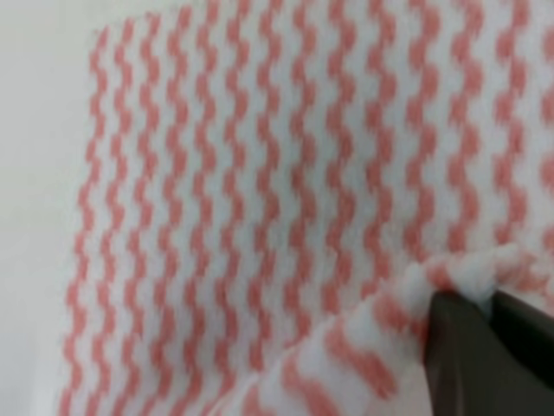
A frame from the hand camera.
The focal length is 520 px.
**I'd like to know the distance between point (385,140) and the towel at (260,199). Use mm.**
48 millimeters

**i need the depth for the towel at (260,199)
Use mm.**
191 millimeters

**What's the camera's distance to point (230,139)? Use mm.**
201 millimeters

